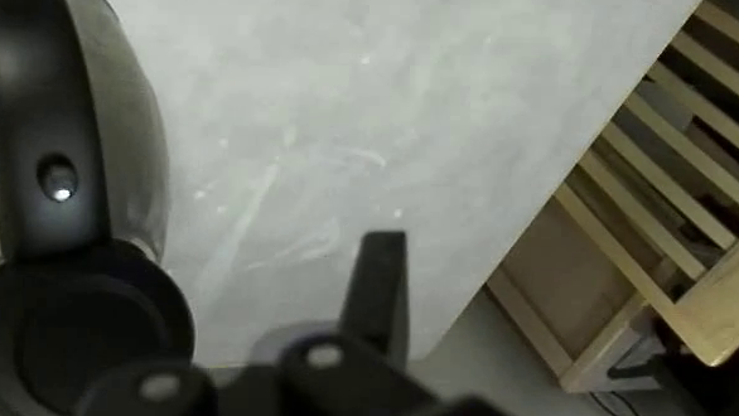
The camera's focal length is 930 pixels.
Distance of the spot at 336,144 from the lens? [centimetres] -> 78.4 cm
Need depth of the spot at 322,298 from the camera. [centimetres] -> 93.4 cm
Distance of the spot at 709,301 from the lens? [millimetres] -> 1200 mm
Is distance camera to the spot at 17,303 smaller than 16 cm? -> No
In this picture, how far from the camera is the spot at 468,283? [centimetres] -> 104.6 cm
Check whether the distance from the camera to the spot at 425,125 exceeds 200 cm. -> No
